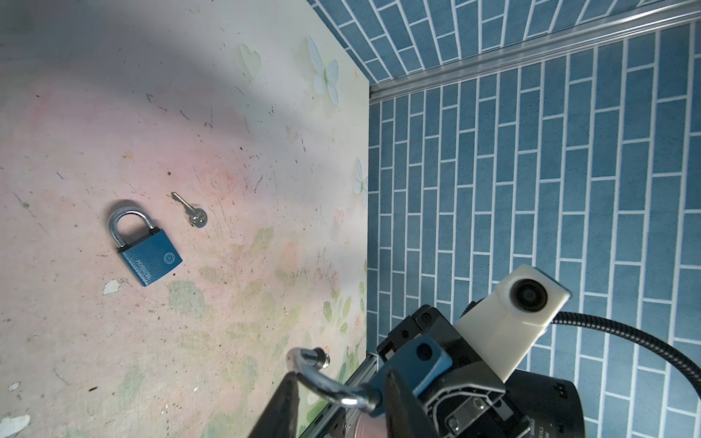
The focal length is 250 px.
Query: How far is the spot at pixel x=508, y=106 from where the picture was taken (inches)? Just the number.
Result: 21.9
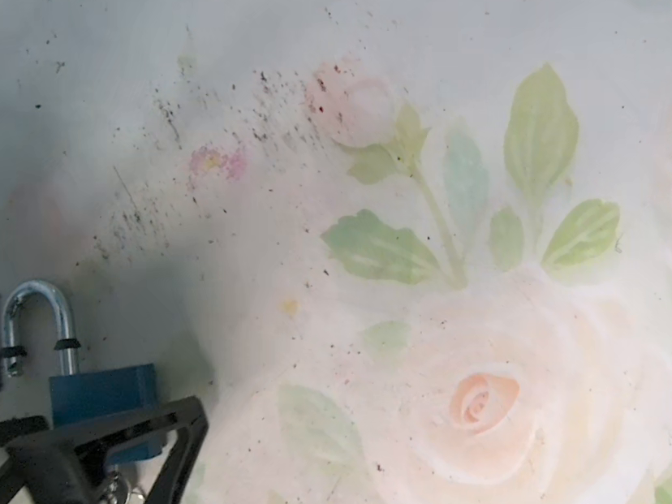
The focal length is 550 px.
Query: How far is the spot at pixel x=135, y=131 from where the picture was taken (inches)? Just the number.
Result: 11.5
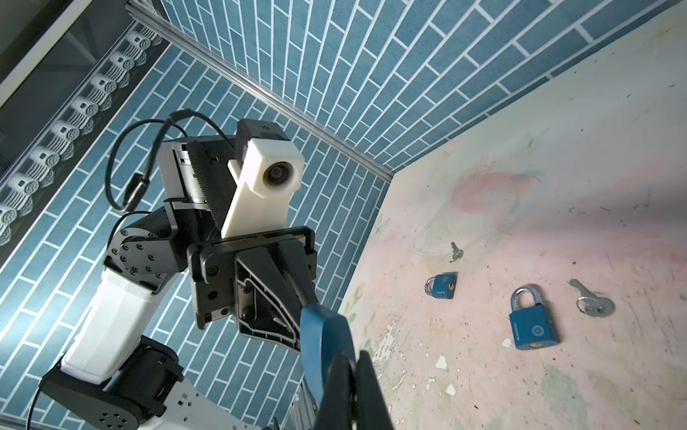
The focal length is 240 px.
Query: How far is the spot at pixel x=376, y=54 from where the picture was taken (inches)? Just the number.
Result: 20.4
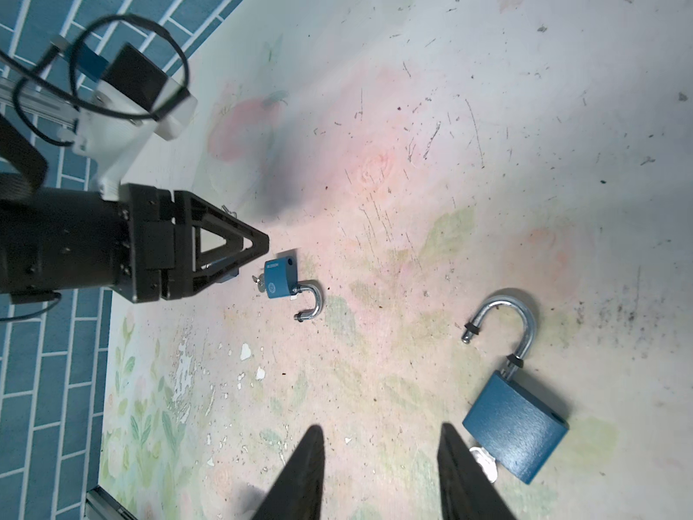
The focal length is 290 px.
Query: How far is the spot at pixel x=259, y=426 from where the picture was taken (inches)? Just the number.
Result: 12.6
